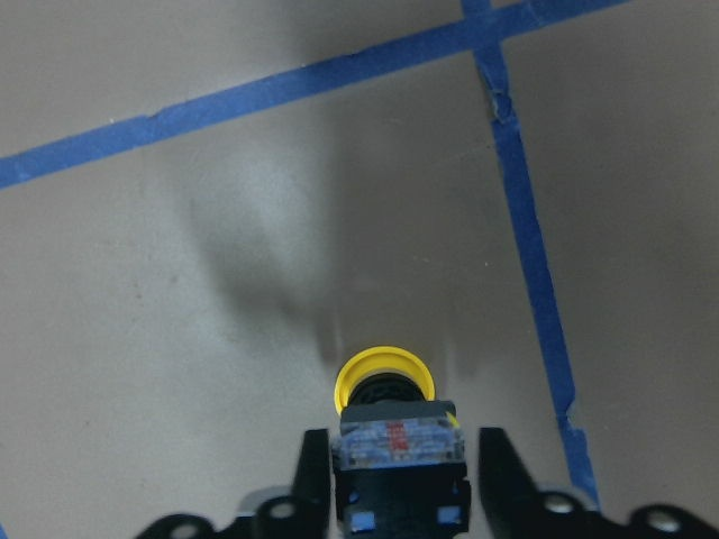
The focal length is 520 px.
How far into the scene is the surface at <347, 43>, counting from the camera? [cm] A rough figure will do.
18cm or so.
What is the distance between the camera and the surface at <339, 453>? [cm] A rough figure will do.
The depth is 14cm.
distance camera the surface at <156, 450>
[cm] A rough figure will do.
It's 21cm away.
